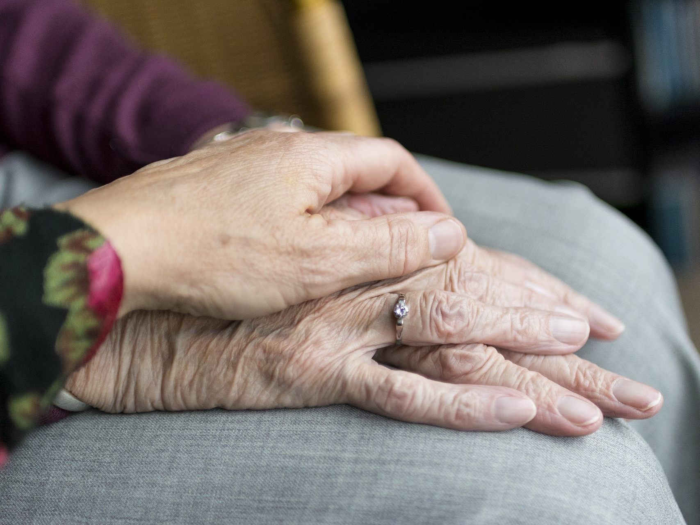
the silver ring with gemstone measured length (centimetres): 1.9
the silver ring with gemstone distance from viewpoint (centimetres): 36.1
